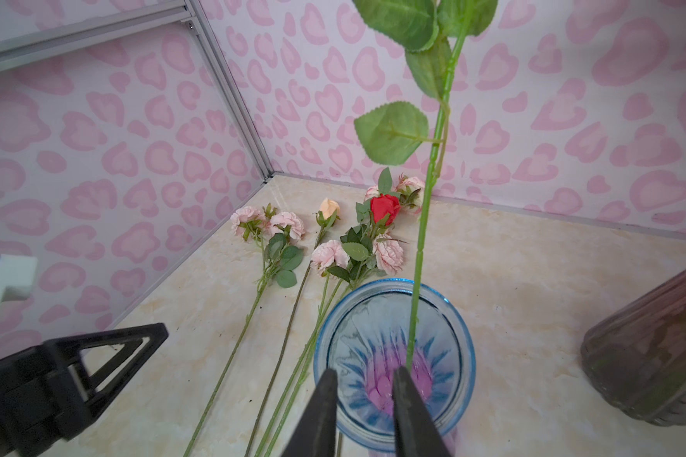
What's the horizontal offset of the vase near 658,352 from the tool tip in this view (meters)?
right 0.269 m

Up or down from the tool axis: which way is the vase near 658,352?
down

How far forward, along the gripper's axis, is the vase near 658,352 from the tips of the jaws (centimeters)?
9.9 cm

